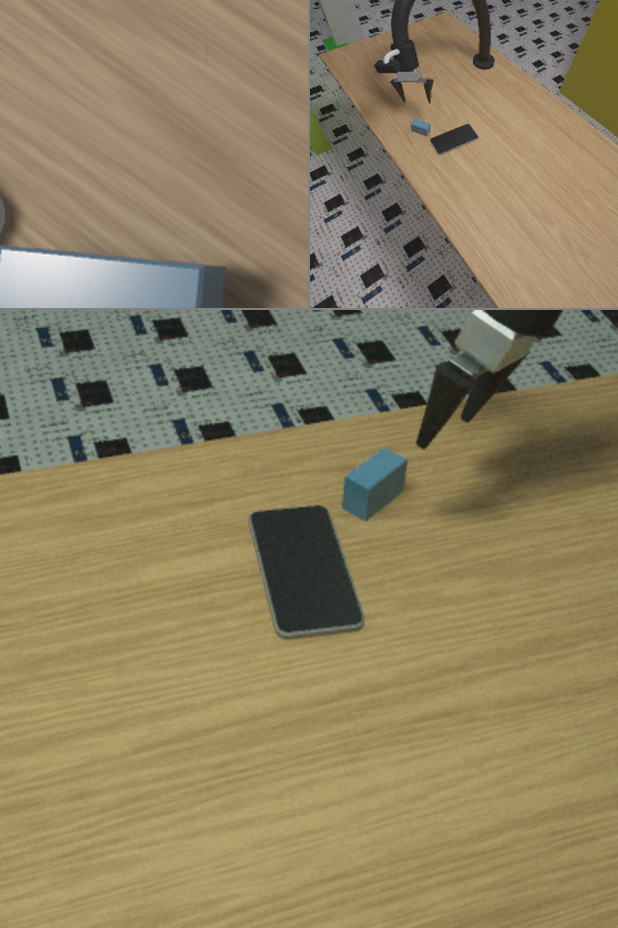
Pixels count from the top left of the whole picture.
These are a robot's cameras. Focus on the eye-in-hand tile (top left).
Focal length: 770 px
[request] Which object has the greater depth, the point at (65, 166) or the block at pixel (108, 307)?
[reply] point at (65, 166)
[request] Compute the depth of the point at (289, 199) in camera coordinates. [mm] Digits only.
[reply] 235
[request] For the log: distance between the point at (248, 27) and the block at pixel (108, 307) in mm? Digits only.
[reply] 100
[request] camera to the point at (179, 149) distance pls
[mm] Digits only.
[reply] 245
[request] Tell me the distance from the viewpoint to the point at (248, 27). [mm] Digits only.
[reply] 246
